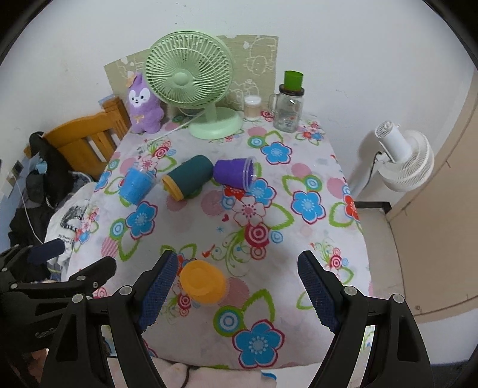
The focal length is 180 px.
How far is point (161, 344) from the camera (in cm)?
24.3
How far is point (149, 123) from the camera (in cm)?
53.5
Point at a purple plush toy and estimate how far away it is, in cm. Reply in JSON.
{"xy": [146, 113], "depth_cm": 51.0}
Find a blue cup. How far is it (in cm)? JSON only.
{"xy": [138, 182], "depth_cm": 38.4}
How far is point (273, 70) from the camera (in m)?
0.48
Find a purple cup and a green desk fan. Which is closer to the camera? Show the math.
Purple cup: pixel (234, 173), depth: about 37.4 cm
Green desk fan: pixel (188, 66), depth: about 29.8 cm
Depths: 29.8 < 37.4
Answer: green desk fan
